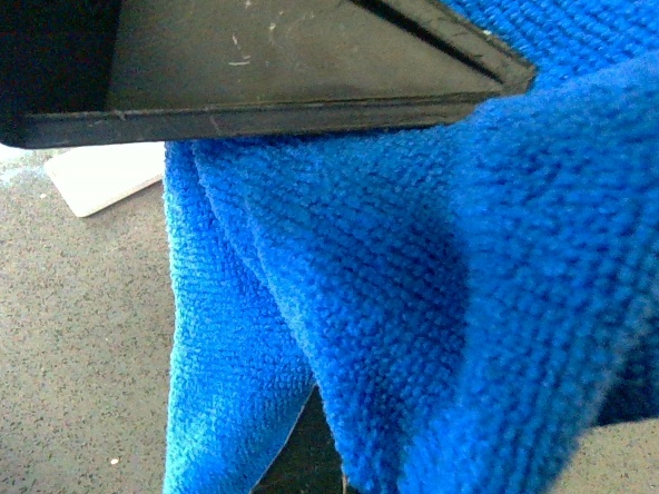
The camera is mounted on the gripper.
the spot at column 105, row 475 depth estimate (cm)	31.5
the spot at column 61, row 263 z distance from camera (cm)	43.4
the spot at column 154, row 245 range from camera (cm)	44.7
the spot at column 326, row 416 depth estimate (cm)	6.8
